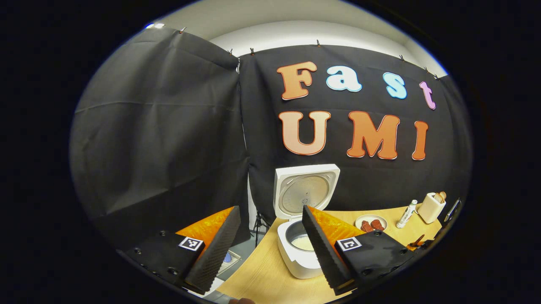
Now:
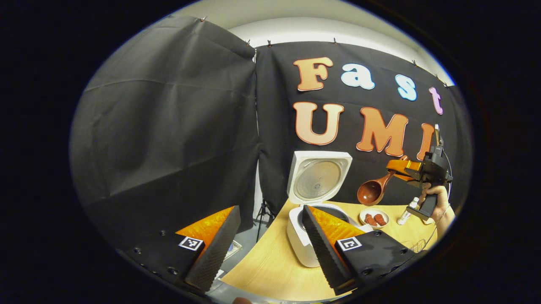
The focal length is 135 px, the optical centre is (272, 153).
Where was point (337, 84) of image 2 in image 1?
[322, 89]
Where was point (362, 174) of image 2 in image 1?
[355, 181]
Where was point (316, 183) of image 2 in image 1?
[303, 198]
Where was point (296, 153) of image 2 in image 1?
[277, 171]
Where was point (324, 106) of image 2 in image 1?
[310, 114]
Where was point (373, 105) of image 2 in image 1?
[361, 108]
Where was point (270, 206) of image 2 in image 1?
[265, 218]
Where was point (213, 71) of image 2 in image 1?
[193, 86]
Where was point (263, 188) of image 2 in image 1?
[256, 201]
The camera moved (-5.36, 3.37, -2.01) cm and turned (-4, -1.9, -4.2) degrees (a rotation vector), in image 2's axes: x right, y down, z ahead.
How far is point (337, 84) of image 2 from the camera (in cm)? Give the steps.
Match in image 1: (322, 89)
Lens distortion: too large to triangulate
Depth ≈ 73.0 cm
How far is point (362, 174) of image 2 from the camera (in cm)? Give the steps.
Match in image 1: (355, 181)
Lens distortion: too large to triangulate
Depth ≈ 71.5 cm
